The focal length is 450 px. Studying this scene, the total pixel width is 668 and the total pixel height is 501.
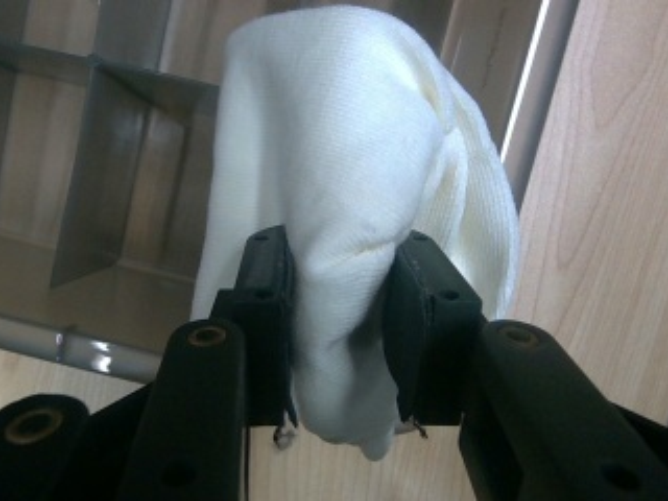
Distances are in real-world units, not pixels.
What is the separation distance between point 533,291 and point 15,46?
0.21 metres

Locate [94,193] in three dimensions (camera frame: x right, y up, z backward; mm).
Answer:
(-85, 20, -154)

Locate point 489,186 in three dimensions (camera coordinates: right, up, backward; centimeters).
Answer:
(3.4, 1.4, -10.2)

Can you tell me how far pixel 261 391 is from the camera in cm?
8.1

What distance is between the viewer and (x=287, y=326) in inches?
3.35

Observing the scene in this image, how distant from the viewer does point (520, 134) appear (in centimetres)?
11.4

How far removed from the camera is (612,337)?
20.3cm

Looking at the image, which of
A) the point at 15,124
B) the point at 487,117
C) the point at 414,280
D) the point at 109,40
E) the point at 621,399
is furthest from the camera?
the point at 621,399

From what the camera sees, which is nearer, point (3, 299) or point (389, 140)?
point (389, 140)

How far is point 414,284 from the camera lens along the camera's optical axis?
83mm

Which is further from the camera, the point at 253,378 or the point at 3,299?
the point at 3,299

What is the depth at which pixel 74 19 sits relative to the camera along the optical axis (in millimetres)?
180

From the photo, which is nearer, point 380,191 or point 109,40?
point 380,191

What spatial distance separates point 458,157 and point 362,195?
2.7cm

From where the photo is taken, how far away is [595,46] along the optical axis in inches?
7.53

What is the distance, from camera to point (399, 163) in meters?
0.09

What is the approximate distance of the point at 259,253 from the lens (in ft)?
0.30

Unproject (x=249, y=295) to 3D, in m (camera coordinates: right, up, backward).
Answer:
(-0.015, -0.008, -0.079)

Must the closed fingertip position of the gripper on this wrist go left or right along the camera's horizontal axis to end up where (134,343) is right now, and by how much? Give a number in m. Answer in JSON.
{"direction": "left", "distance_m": 0.053}

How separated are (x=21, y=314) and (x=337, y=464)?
146mm

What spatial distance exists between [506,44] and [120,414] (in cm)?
12.8

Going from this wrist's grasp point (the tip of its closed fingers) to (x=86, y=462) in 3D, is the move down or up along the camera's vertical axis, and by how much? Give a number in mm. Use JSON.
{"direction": "down", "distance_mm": 20}

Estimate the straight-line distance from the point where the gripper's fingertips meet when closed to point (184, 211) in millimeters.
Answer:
102

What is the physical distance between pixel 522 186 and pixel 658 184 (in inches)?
4.77

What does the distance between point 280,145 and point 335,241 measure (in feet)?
0.09

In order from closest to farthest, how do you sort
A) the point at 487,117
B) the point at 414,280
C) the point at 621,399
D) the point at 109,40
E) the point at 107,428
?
the point at 107,428
the point at 414,280
the point at 487,117
the point at 109,40
the point at 621,399

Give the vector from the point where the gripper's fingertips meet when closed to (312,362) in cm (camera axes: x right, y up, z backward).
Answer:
(-0.4, -1.6, 1.7)
